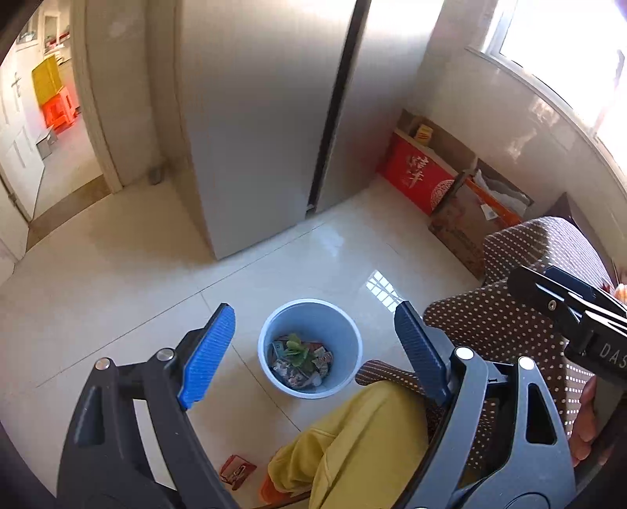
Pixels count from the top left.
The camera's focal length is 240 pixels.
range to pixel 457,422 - 42 mm
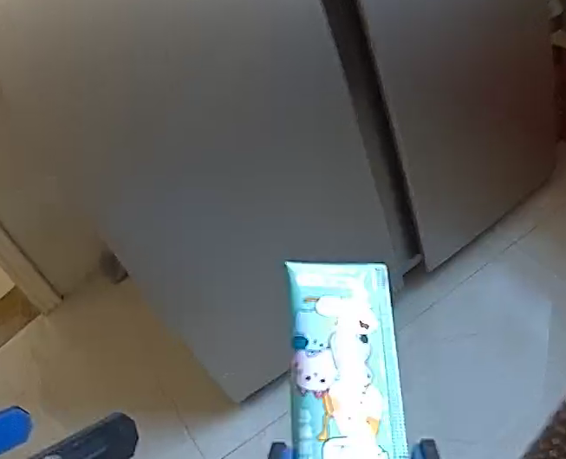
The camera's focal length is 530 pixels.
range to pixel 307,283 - 146 mm
